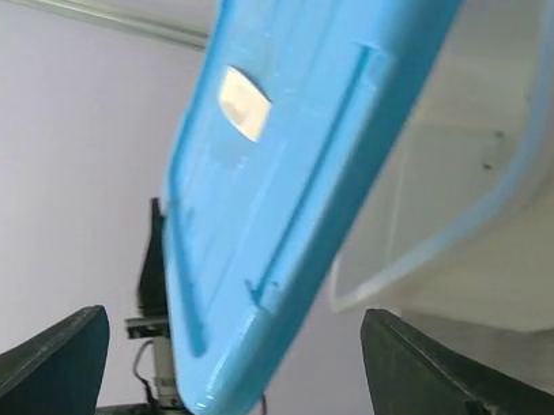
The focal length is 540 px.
* **3D dist the spot at pixel <355, 361> to the spot at pixel <80, 246>:** 48 cm
* **the spot at pixel <289, 293> or the spot at pixel <355, 361> nearer camera:** the spot at pixel <289, 293>
* **the spot at pixel <418, 6> or the spot at pixel <132, 381> farther away:** the spot at pixel <132, 381>
* **lens-to-spot at pixel <15, 101> distance:** 88 cm
* **the spot at pixel <388, 327> camera depth:** 13 cm
